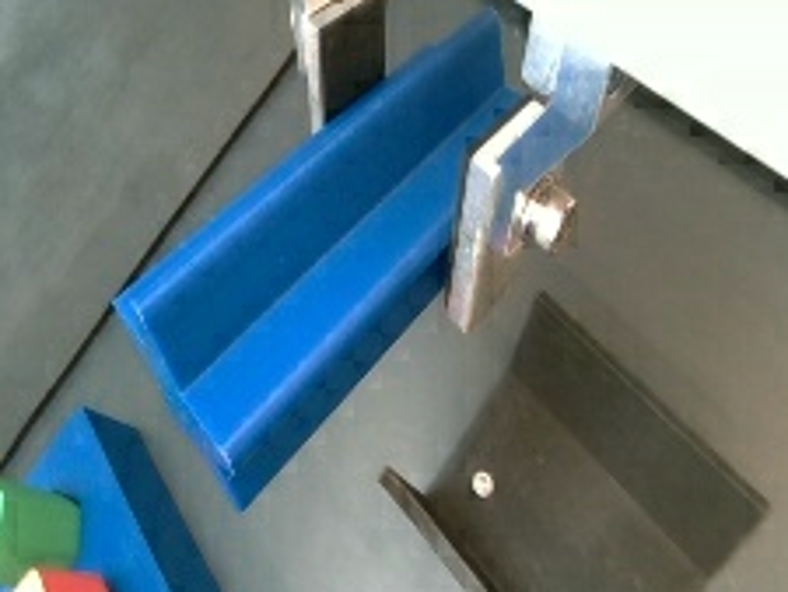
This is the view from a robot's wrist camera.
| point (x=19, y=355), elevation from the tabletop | 2.8 centimeters |
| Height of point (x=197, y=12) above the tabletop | 5.5 centimeters |
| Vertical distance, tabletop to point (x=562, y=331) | 3.5 centimeters |
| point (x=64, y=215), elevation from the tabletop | 4.9 centimeters |
